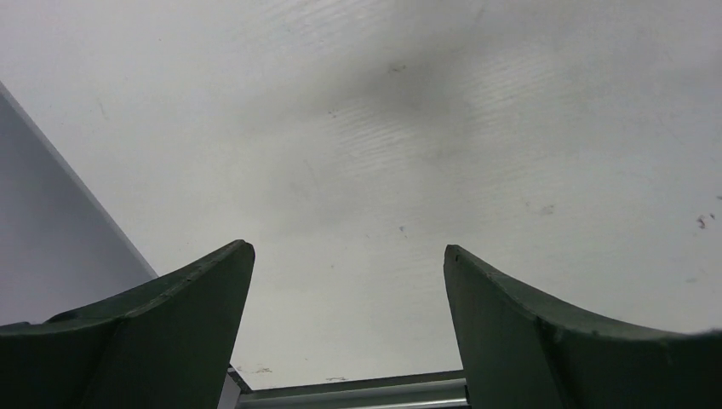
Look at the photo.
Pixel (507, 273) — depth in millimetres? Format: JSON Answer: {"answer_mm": 243}
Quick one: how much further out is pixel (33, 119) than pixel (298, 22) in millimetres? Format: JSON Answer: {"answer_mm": 52}
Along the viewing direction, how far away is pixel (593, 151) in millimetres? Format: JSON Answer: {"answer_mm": 192}
